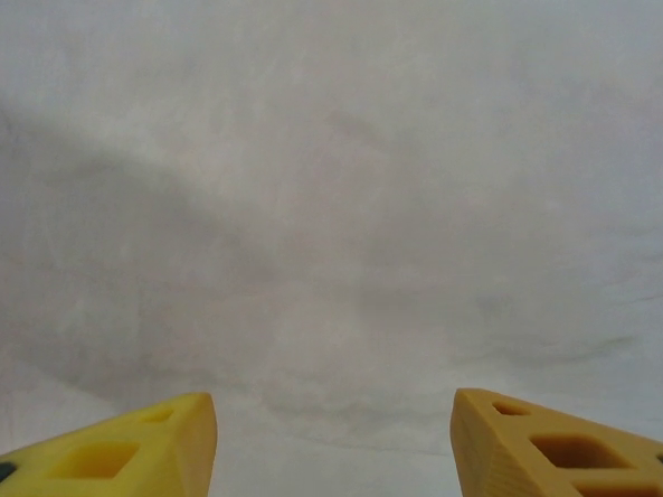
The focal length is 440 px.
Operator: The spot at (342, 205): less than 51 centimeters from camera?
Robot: yes
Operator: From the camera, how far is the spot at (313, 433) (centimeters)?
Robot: 20.4 centimeters
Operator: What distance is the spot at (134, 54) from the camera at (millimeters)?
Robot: 257 millimeters
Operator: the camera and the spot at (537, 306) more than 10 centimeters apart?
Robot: yes
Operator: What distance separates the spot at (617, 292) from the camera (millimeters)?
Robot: 231 millimeters
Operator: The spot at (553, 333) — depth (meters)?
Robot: 0.223 meters
